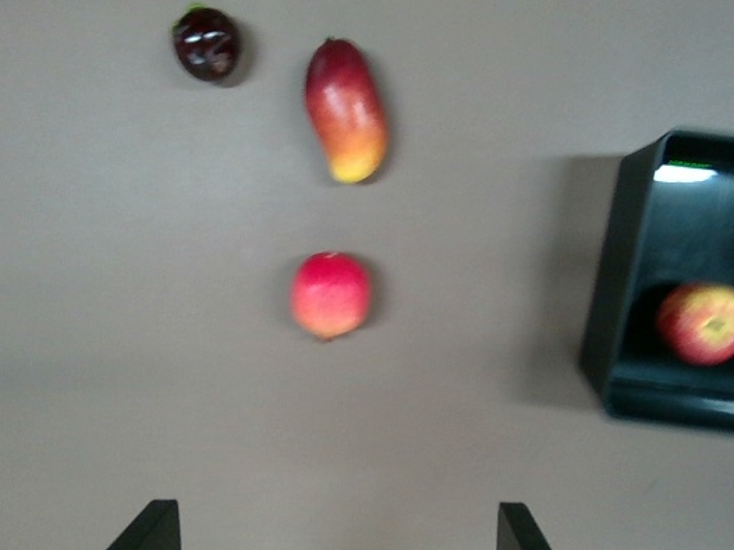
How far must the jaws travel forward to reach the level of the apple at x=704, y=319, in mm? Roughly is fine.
317mm

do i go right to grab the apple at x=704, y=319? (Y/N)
Y

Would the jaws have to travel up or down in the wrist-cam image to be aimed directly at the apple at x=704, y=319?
up

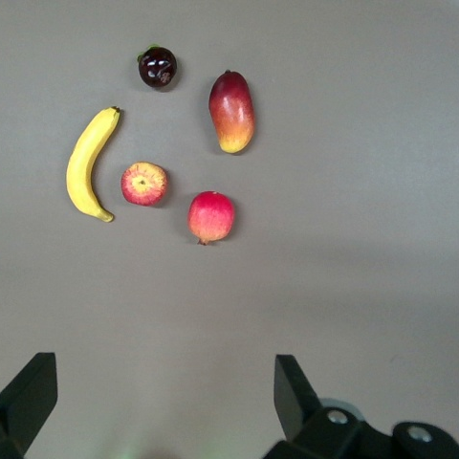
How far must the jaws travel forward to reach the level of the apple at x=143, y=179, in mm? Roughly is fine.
426mm

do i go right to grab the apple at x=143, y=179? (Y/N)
N

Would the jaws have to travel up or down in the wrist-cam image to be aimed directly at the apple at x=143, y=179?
up

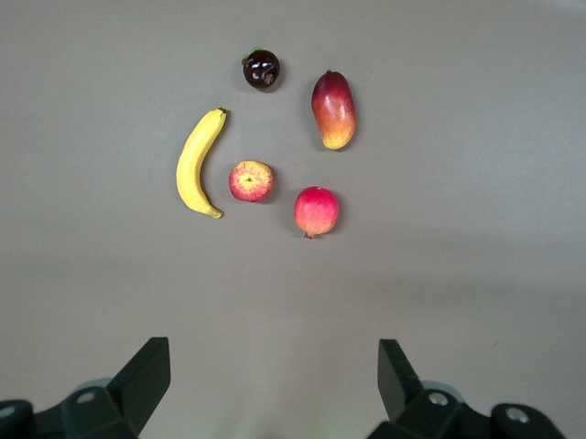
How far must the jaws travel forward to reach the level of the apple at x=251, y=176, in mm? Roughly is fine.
421mm

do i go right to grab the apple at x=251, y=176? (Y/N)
N

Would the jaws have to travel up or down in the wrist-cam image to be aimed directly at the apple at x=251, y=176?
up

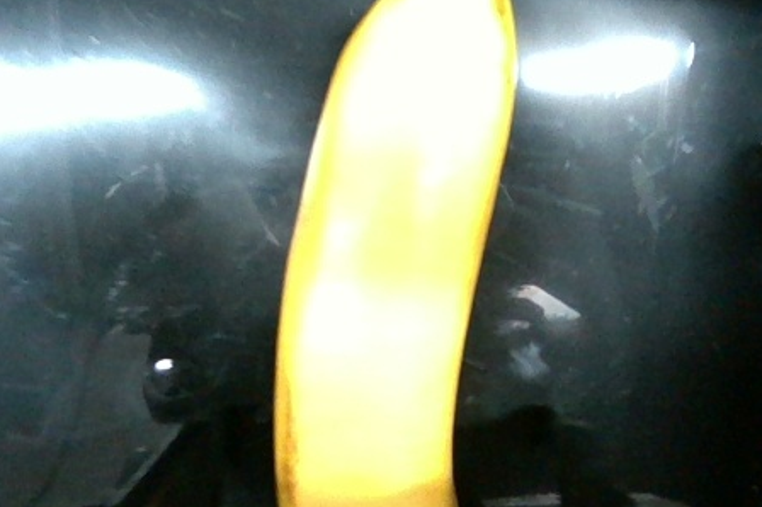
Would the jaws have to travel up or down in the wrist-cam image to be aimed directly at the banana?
up

